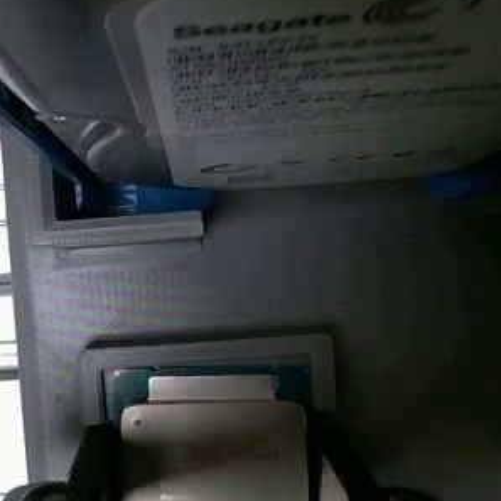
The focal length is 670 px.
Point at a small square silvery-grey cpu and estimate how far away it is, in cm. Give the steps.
Position in the image: (215, 469)
Edge pixels: (123, 486), (307, 482)
Apparent span = sqrt((307 - 123)^2 + (486 - 482)^2) = 184 px
Actual span ≈ 4.0 cm
Depth = focal length * actual span / apparent span = 670 * 4.0 / 184 = 14.6 cm
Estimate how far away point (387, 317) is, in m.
0.159
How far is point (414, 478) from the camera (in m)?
0.160
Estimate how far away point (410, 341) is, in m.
0.159
